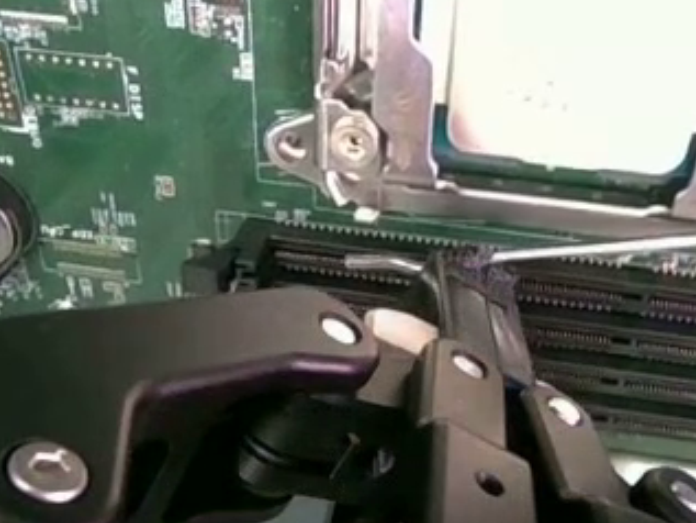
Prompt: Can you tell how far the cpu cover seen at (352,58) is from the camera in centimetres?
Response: 14.4

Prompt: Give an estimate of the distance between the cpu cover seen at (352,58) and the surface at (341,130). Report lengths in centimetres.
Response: 1.3

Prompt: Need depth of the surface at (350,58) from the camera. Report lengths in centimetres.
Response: 14.4

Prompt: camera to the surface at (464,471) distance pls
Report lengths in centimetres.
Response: 9.3

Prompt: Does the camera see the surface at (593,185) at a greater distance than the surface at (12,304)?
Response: No

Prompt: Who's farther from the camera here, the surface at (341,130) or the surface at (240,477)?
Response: surface at (341,130)

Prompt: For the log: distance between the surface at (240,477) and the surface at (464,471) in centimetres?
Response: 3.2

